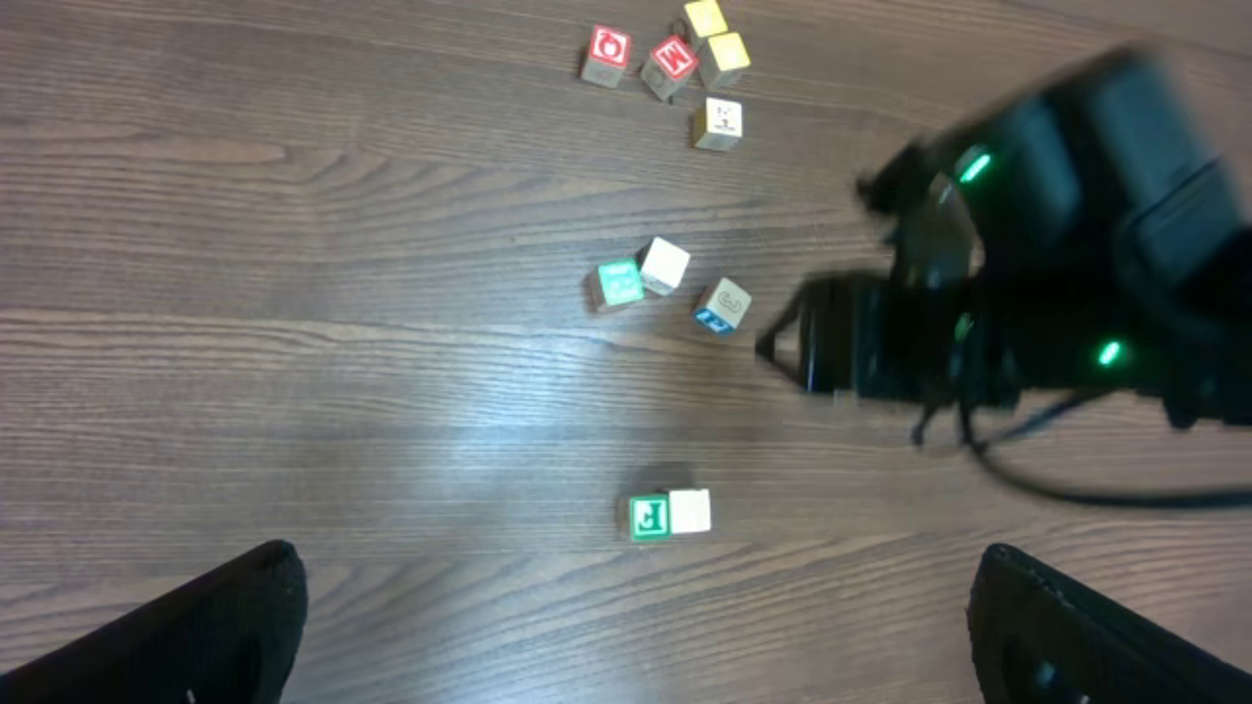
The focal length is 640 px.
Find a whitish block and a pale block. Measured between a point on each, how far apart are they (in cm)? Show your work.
Whitish block: at (662, 261), depth ≈ 47.5 cm
Pale block: at (724, 304), depth ≈ 48.5 cm
Difference across the image ≈ 5.7 cm
Depth difference = 48.5 - 47.5 = 1.0 cm
Distance = √(difference across the image² + depth difference²) = √(5.7² + 1.0²) = 5.8 cm
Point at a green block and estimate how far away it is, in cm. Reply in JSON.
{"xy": [650, 507], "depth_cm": 44.6}
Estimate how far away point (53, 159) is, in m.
0.395
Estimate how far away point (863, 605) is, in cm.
51.9
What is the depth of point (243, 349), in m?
0.411
